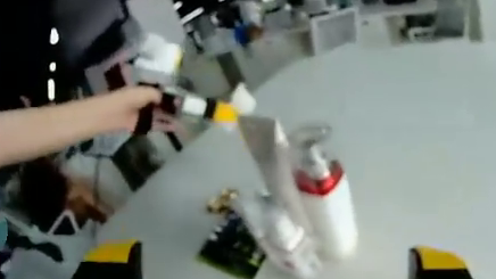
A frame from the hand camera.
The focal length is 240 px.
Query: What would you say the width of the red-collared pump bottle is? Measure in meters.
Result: 0.045 m
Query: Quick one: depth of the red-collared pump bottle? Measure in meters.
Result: 0.198 m
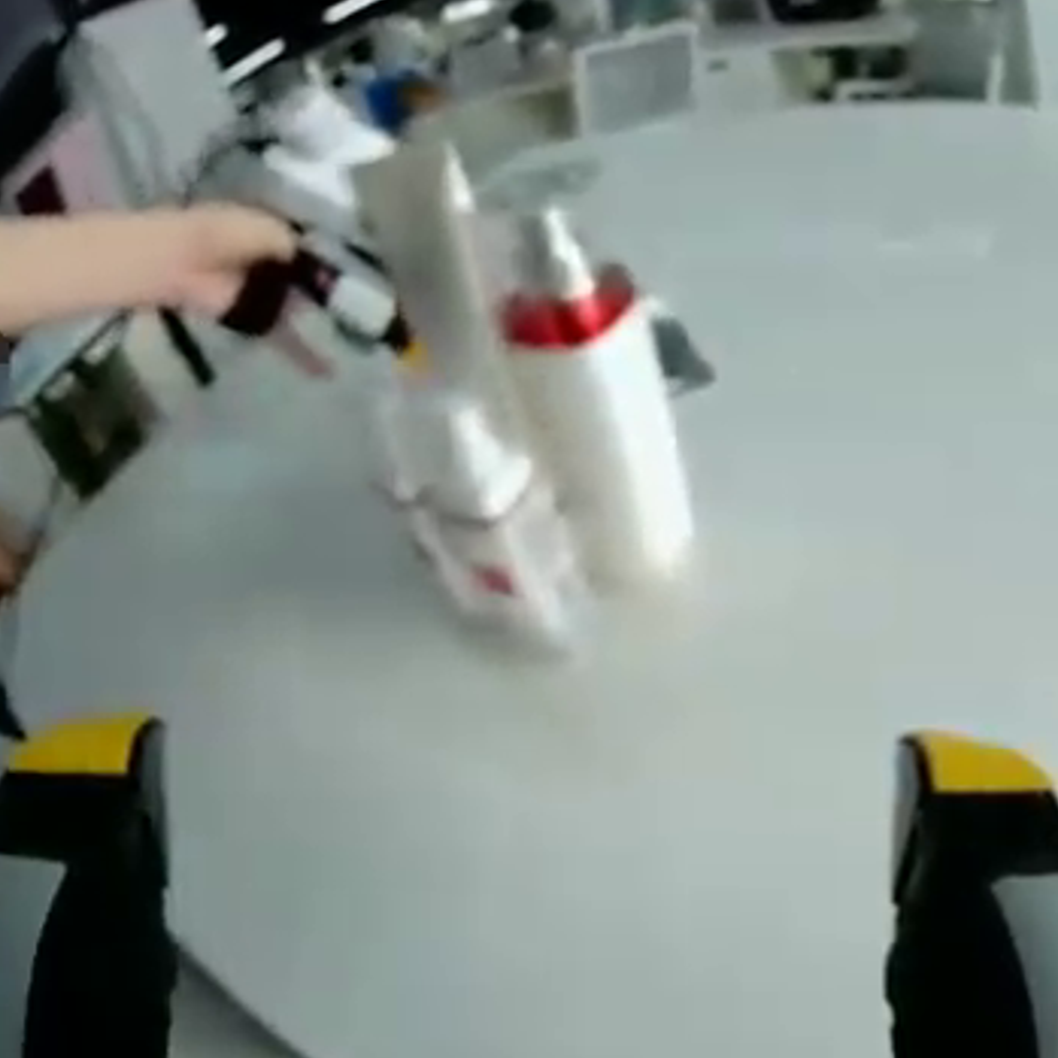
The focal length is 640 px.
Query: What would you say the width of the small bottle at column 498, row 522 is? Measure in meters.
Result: 0.043 m
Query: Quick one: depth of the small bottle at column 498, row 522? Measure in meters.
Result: 0.204 m
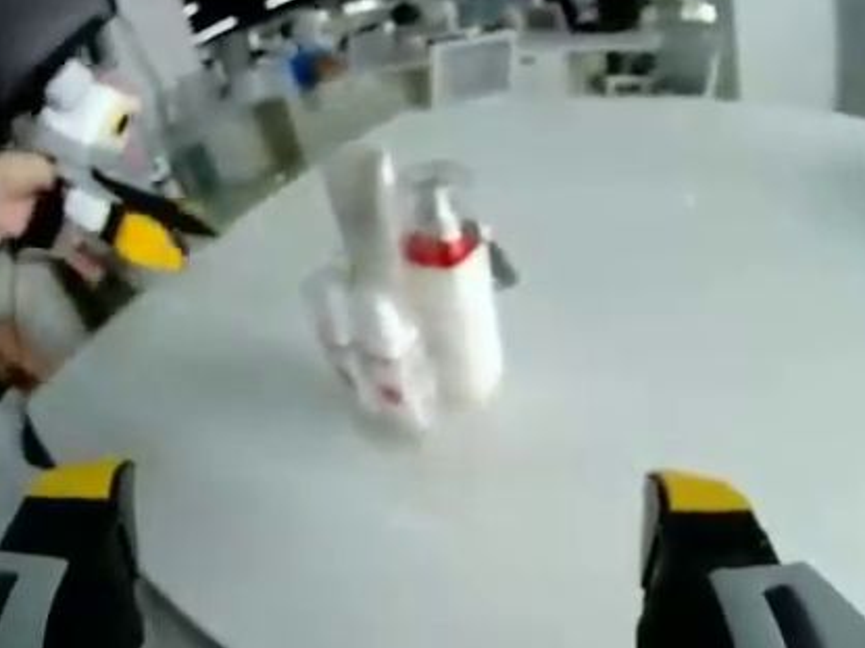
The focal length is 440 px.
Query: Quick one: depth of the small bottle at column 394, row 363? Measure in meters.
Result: 0.246 m
